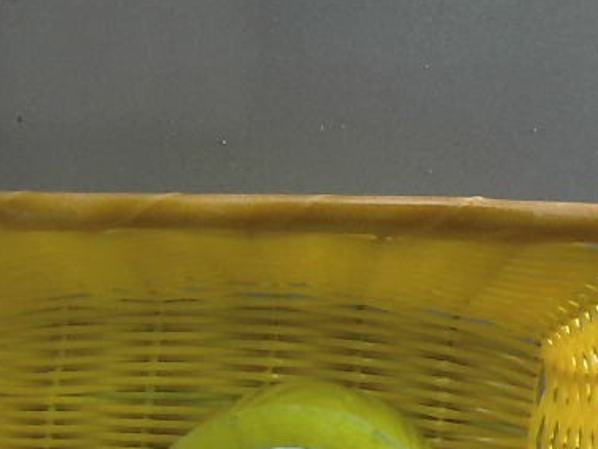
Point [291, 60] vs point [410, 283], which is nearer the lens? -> Point [410, 283].
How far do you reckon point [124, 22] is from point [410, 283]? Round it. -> 6 inches.
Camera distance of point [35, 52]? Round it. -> 12 inches.
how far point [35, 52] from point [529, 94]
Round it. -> 8 inches.
